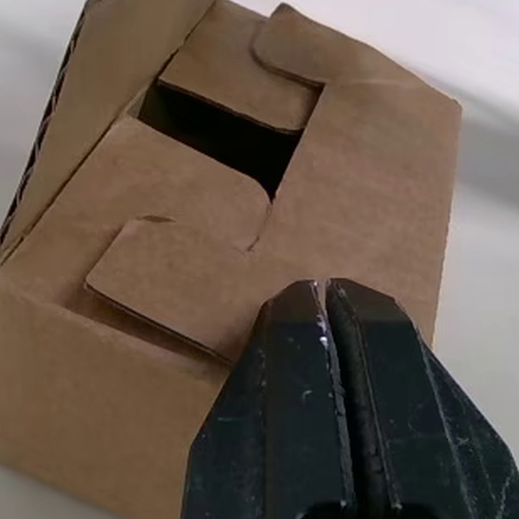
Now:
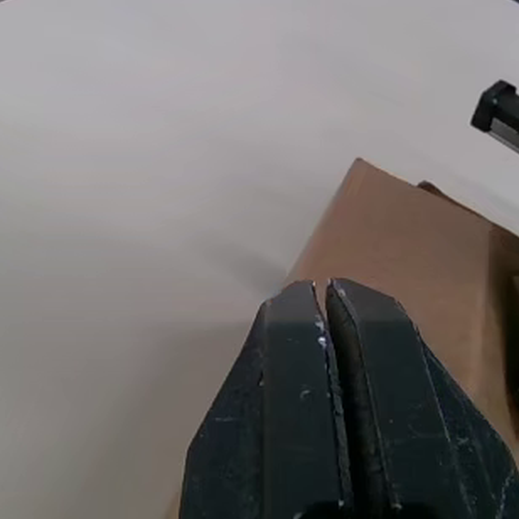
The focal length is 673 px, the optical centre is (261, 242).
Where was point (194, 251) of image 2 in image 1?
hidden
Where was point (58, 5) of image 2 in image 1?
out of view
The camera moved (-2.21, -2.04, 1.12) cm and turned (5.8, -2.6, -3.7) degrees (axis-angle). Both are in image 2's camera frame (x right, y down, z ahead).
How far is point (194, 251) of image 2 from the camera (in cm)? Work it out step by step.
Match in image 1: hidden, so can't triangulate
Estimated depth ≈ 21.9 cm
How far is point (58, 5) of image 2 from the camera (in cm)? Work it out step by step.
Match in image 1: out of view, so can't triangulate
Estimated depth ≈ 29.3 cm
